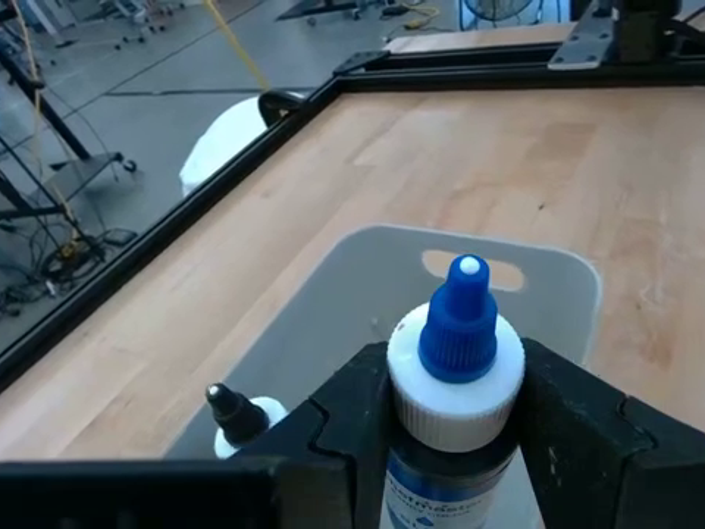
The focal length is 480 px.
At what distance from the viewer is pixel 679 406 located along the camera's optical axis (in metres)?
0.21

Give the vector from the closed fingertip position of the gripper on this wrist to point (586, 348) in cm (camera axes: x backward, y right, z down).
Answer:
(-8.2, 7.7, 1.5)

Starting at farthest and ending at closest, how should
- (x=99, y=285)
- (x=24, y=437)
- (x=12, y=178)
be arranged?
(x=12, y=178) → (x=99, y=285) → (x=24, y=437)

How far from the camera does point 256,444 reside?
65 millimetres

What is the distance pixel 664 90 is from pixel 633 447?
0.47 m

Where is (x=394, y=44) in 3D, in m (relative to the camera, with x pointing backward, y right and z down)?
(-0.717, 0.065, -0.332)

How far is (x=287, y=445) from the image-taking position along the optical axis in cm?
6.2

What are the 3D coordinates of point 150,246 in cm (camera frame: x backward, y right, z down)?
(-49.6, -20.0, -1.8)

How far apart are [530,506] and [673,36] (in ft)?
1.43

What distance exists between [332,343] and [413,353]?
184 mm

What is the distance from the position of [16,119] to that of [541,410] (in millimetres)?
4465

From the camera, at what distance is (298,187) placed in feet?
1.63

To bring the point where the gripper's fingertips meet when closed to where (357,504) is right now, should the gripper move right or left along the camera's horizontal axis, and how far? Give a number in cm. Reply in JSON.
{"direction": "left", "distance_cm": 2.1}

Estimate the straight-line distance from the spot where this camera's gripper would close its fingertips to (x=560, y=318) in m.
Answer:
0.14

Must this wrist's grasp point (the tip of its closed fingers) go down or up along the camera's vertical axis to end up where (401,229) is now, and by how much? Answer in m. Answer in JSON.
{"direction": "up", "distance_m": 0.038}

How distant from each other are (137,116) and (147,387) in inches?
161.26

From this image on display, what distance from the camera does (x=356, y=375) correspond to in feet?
0.28

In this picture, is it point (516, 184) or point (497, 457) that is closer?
point (497, 457)

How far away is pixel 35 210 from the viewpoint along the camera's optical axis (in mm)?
2782

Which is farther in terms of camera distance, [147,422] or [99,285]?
[99,285]

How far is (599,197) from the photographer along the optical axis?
0.34m

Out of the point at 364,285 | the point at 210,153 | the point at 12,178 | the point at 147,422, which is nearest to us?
the point at 364,285

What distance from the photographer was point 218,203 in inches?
20.93

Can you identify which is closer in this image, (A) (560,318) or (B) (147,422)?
(A) (560,318)

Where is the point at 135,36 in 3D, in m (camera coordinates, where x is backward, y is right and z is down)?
(-5.917, -2.545, -2.706)

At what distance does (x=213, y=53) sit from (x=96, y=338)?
487.9 centimetres

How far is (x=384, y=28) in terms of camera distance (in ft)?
12.08
